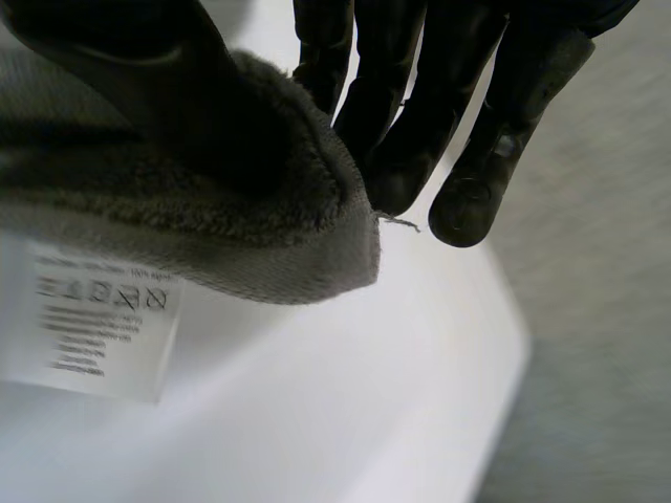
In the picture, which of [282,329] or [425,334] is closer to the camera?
[282,329]

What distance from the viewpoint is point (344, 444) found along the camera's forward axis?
1.049 ft

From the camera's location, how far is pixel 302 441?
11.54 inches

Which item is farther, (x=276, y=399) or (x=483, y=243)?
(x=483, y=243)

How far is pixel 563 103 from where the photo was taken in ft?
1.716

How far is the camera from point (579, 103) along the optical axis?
0.514 m

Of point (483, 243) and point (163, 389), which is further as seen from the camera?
point (483, 243)

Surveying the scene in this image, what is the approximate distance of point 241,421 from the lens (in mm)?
265

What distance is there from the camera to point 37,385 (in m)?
0.197

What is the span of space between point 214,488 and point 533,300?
54.3cm

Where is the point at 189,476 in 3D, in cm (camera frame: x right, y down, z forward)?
(-8.2, 13.1, 23.5)

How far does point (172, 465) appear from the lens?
23.1 cm

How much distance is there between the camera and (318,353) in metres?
0.324

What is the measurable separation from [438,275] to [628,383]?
1.128 ft

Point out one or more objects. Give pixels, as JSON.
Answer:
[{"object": "white care label", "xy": [92, 315]}]

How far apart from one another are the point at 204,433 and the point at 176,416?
21 mm

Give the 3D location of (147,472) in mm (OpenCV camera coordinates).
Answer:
(-100, 121, 221)

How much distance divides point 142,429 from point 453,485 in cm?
32.4
